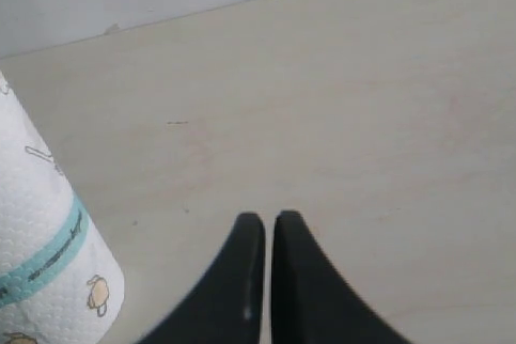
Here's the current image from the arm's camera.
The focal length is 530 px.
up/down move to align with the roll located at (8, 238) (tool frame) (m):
down by 0.079
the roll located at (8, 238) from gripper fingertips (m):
0.194
